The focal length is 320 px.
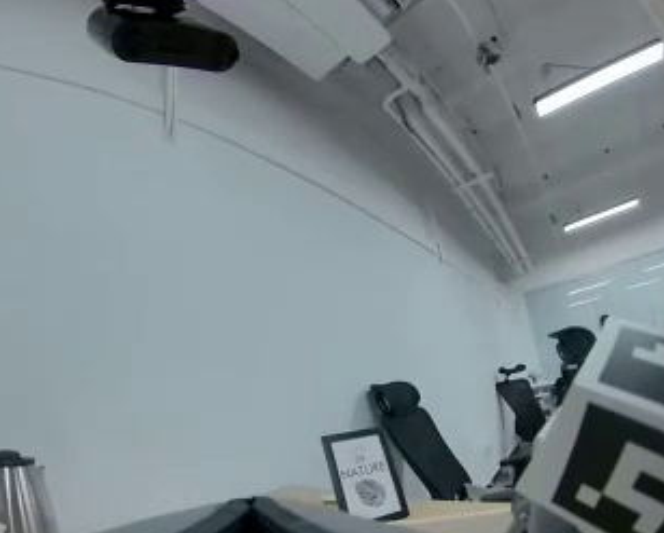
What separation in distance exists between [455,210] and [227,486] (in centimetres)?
391.0

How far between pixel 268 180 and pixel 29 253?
98.0 cm

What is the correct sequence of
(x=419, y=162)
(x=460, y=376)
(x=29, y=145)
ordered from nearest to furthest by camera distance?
(x=29, y=145) → (x=460, y=376) → (x=419, y=162)

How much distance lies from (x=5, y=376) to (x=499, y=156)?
468.8 cm

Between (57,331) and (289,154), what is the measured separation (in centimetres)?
132.1

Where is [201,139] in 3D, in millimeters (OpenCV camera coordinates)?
(-467, -504, 1177)

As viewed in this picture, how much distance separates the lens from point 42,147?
0.678 metres

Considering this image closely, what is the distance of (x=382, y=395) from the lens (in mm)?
1323

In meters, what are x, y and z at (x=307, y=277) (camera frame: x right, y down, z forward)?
(-0.097, 0.042, 1.324)

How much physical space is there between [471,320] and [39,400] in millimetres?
3151

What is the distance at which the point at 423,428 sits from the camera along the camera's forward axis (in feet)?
4.409

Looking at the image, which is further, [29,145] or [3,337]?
[29,145]

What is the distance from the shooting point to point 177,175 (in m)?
1.016

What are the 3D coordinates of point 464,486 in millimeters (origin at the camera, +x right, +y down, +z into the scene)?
(579, 828, 1125)

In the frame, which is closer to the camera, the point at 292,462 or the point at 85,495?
the point at 85,495

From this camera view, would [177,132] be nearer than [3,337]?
No

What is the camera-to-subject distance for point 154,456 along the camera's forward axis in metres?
0.596

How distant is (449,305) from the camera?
2606 mm

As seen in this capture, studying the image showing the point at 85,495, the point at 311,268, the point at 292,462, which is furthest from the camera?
the point at 311,268

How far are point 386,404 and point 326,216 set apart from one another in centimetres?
90.3

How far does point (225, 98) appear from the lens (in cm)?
141.3

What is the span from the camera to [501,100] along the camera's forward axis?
123.89 inches

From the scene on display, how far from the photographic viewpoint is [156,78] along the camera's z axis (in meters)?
1.133
